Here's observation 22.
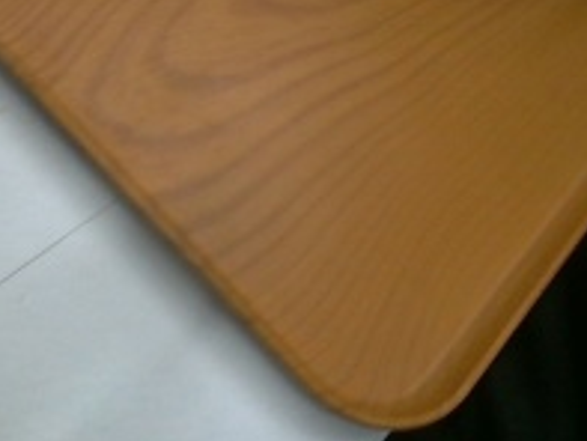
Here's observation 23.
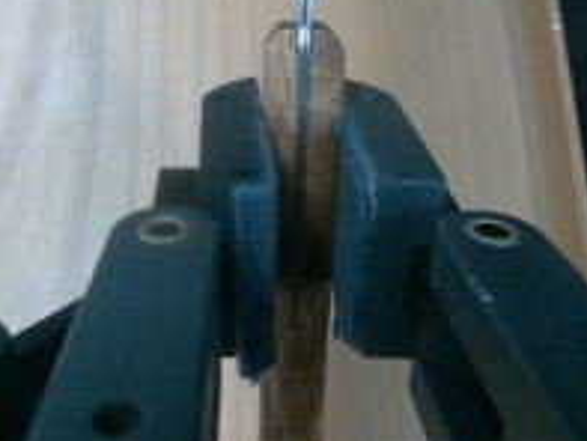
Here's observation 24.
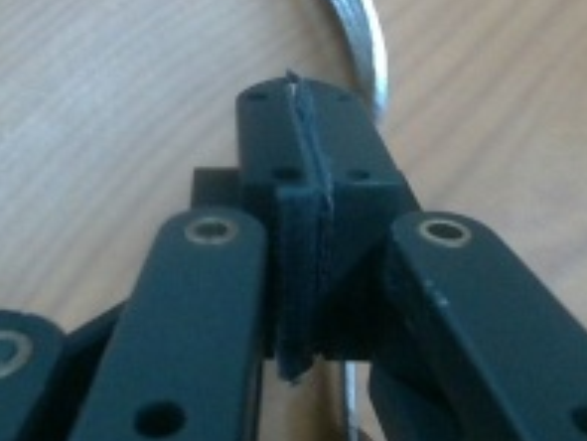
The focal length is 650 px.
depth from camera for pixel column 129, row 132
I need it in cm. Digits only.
11.6
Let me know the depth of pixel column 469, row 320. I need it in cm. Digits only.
6.6
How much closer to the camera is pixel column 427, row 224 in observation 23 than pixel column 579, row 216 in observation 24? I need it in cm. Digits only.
5.7
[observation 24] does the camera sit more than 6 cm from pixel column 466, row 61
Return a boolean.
true
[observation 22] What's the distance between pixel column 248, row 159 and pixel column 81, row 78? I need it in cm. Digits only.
6.2
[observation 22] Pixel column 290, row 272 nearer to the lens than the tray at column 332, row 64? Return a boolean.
true
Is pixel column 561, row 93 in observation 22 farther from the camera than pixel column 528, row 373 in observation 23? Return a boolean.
true
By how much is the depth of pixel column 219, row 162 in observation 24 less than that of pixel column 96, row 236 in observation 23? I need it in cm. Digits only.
3.7
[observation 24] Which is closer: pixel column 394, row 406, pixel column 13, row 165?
pixel column 394, row 406
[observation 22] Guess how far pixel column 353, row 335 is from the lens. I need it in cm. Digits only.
20.1
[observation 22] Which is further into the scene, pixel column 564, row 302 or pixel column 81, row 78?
pixel column 564, row 302
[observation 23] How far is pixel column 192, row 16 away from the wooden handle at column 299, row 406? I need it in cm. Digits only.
10.5
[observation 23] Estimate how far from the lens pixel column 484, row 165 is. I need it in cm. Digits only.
16.5
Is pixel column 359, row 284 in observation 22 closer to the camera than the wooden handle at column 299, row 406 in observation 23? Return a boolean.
false
